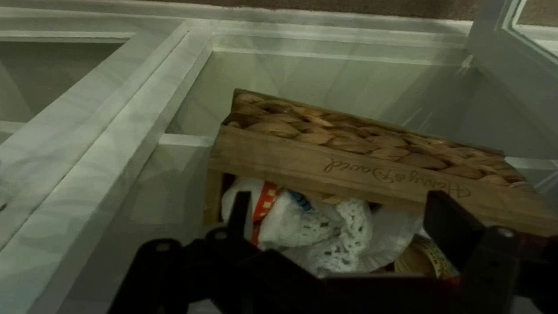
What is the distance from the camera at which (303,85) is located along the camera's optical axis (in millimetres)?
647

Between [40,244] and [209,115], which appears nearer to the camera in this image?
[40,244]

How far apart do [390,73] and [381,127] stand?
33.1 centimetres

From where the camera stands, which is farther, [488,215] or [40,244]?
[488,215]

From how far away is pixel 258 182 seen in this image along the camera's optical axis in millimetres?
286

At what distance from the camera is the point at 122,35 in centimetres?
56.4

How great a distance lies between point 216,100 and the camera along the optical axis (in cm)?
68.5

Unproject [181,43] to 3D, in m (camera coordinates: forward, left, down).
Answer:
(0.556, 0.167, -0.194)

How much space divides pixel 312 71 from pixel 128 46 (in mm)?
323

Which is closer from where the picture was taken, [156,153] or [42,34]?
[156,153]

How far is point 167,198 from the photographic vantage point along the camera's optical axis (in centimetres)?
43.5

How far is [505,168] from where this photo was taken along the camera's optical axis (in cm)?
32.3

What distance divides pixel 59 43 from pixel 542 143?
800mm

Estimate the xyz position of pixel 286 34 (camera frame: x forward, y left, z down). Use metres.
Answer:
(0.607, -0.014, -0.230)

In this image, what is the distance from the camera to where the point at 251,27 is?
0.62 meters

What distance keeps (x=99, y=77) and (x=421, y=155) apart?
0.39m

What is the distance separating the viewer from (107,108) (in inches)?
14.36
